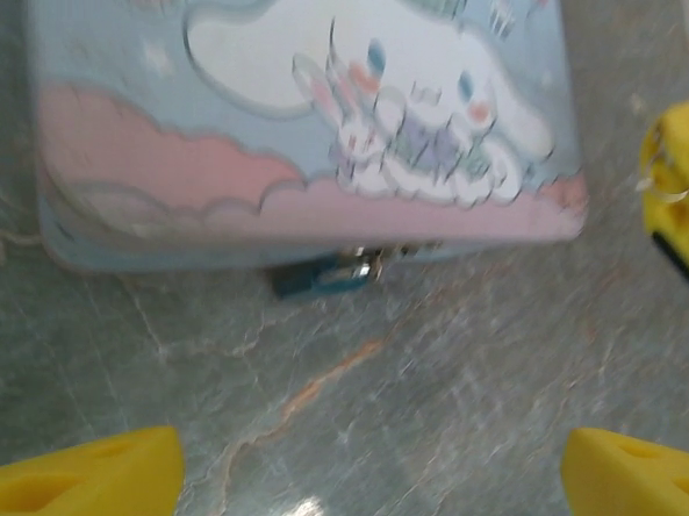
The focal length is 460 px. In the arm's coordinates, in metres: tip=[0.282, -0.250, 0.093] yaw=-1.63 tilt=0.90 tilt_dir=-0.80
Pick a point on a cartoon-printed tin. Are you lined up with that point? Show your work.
Cartoon-printed tin: pixel (215, 133)
Spot straight below the gripper: (222, 414)
Error right in the image: about -0.034 m
Error up in the image: about 0.061 m
Image right, in the arm's axes = (cos(yaw), sin(yaw)) = (cos(-1.63), sin(-1.63)) = (-0.059, -0.998)
Image up, in the arm's axes = (-sin(yaw), cos(yaw)) = (0.998, -0.059)
Move = error right * image right + error up * image up = -0.034 * (-0.059, -0.998) + 0.061 * (0.998, -0.059) = (0.063, 0.030) m
Goal = tip + move = (0.282, -0.250) + (0.063, 0.030) = (0.345, -0.220) m
Length of the move = sqrt(0.063^2 + 0.030^2) = 0.070 m
Lined up (within 0.02 m)? 0.070 >= 0.02, so no
